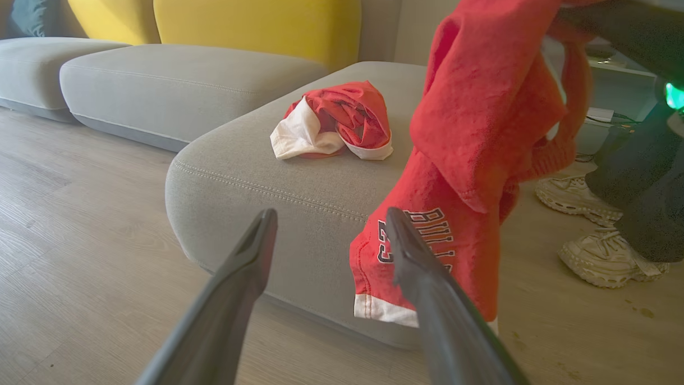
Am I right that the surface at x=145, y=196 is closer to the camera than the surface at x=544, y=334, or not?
no
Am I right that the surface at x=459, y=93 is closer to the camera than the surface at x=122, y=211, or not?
yes
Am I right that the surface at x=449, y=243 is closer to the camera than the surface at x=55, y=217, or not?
yes
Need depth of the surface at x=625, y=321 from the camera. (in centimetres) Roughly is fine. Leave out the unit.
62
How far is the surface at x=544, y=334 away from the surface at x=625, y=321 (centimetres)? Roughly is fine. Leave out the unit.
23
